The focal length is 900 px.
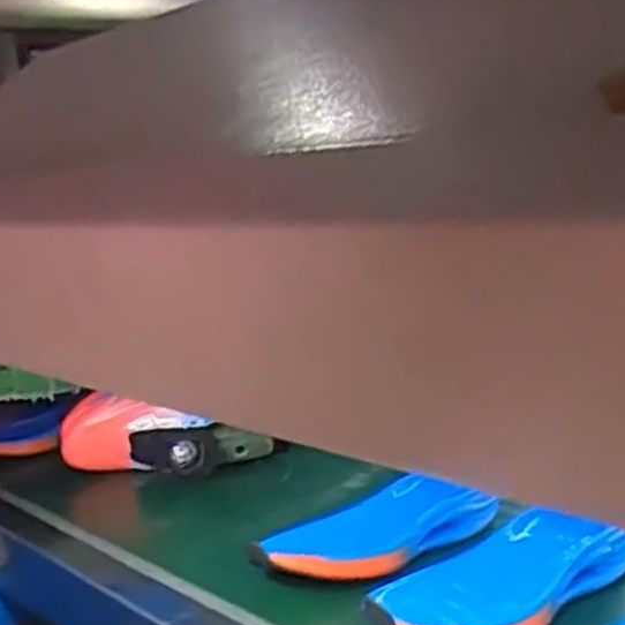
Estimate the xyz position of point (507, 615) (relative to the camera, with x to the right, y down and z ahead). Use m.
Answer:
(0.134, 0.207, 0.603)

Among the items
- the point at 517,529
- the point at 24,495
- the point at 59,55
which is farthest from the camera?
the point at 24,495

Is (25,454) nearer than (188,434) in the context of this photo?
No

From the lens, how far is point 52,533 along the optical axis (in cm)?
85.8

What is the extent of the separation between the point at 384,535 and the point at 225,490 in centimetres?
26.2

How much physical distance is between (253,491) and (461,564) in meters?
0.34

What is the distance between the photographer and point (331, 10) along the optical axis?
578 mm

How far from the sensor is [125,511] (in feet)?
3.25

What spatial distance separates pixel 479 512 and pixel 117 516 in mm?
437

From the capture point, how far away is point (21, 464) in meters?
1.04

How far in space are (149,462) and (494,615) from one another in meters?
0.47

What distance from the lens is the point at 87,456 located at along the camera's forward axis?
3.187ft

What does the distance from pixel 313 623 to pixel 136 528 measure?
0.39m

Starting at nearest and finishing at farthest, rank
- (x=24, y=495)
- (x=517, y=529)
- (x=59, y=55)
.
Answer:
(x=517, y=529) → (x=59, y=55) → (x=24, y=495)

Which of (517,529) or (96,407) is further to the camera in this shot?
(96,407)

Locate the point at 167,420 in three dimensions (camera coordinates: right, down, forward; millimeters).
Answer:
(-156, 116, 959)

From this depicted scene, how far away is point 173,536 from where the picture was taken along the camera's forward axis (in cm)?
97.7

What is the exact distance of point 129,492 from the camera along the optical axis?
983 millimetres

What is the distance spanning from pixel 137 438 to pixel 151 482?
5.3 cm

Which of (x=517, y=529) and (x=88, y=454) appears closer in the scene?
(x=517, y=529)

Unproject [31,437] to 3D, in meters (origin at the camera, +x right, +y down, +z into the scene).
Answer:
(-0.337, 0.150, 1.063)

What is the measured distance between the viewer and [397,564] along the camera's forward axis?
0.69 meters

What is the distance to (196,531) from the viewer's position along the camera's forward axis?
0.97 meters
